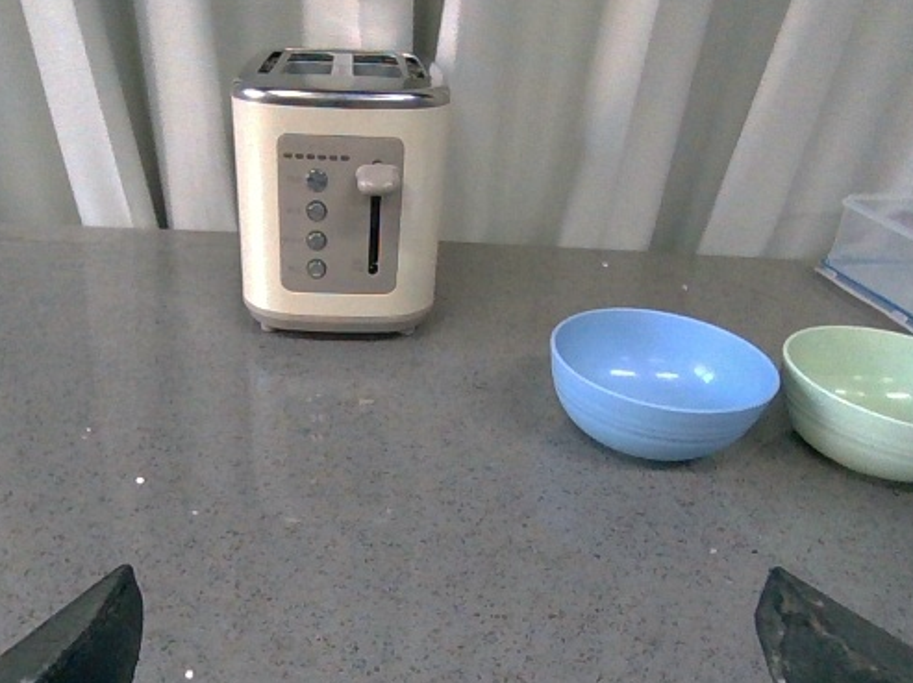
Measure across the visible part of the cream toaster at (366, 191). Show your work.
Actual span: about 14.3 cm
Opposite edges: (237, 188), (441, 193)
Span in the image = sqrt((441 - 237)^2 + (193 - 188)^2) = 204 px
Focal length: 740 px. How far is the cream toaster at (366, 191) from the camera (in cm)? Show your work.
Distance from the camera = focal length * actual span / span in the image = 740 * 14.3 / 204 = 51.9 cm
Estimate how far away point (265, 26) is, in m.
0.678
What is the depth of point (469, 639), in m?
0.327
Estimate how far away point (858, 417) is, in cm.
41.2
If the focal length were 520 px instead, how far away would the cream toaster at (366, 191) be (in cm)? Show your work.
Distance from the camera = focal length * actual span / span in the image = 520 * 14.3 / 204 = 36.5 cm
